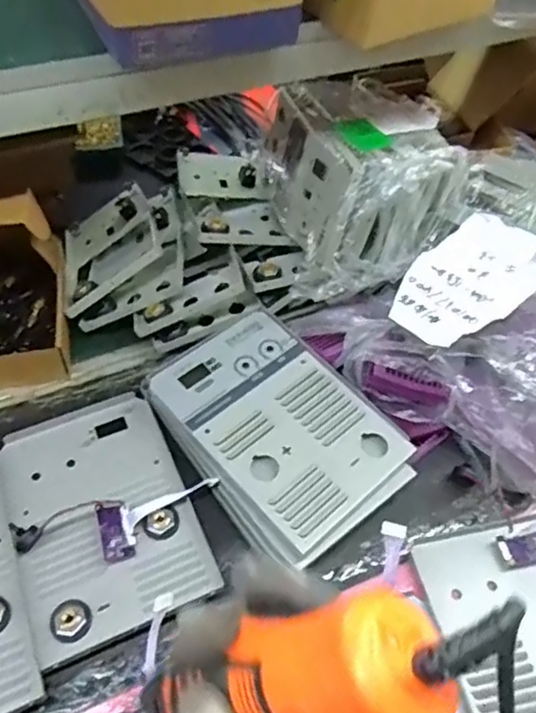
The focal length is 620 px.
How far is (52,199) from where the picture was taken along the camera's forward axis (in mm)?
968

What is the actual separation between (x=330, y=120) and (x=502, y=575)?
1.898ft

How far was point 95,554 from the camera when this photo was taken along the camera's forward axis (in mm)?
645

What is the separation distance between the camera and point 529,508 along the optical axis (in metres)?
0.721

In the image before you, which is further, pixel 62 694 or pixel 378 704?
pixel 62 694

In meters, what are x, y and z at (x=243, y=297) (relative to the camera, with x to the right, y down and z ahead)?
(-0.034, -0.080, 0.838)

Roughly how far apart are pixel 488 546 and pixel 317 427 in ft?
0.733

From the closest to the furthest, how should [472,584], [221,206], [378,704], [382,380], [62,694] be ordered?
[378,704] < [62,694] < [472,584] < [382,380] < [221,206]

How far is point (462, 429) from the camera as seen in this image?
0.749m

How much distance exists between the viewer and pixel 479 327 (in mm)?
716

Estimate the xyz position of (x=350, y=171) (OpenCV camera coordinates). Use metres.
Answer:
(0.097, -0.218, 0.720)

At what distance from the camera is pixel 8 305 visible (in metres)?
0.830

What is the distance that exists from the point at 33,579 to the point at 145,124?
0.828 m

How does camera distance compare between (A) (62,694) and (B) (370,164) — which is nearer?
(A) (62,694)

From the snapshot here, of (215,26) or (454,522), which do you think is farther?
(454,522)

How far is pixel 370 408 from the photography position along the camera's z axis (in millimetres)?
730

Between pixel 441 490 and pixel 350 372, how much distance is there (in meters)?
0.175

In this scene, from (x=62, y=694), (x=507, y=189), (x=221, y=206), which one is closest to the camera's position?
(x=62, y=694)

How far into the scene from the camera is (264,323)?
793 mm

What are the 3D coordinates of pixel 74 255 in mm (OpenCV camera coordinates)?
(-304, -158, 963)

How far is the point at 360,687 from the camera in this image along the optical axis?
0.666 feet

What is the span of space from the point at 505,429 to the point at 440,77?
0.672m

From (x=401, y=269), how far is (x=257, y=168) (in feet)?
1.028
